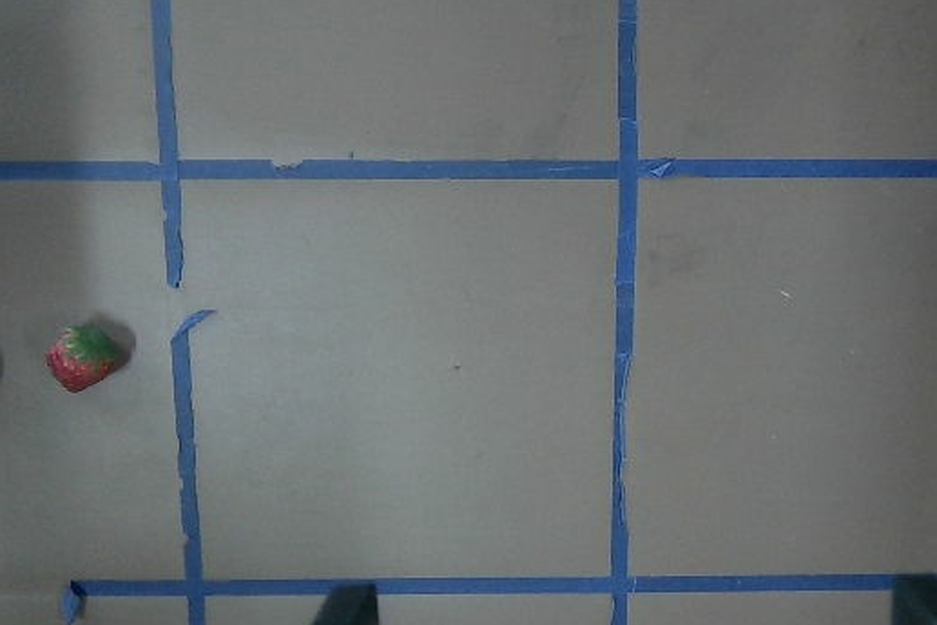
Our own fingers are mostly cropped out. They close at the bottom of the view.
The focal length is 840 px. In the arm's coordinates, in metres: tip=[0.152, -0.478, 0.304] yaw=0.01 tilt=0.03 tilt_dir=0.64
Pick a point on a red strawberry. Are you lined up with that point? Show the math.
Red strawberry: pixel (82, 357)
Going straight down, the gripper lands at: (578, 353)
Error right in the image ≈ -0.258 m
Error up in the image ≈ 0.010 m
Image right, in the arm's axes = (cos(yaw), sin(yaw)) = (cos(0.01), sin(0.01)) = (1.000, 0.010)
Image up, in the arm's axes = (-sin(yaw), cos(yaw)) = (-0.010, 1.000)
Move = error right * image right + error up * image up = -0.258 * (1.000, 0.010) + 0.010 * (-0.010, 1.000) = (-0.258, 0.007) m
Goal = tip + move = (0.152, -0.478) + (-0.258, 0.007) = (-0.106, -0.471) m
Distance to move = sqrt((-0.258)^2 + 0.007^2) = 0.258 m
Lined up (within 0.02 m)? 0.258 >= 0.02, so no
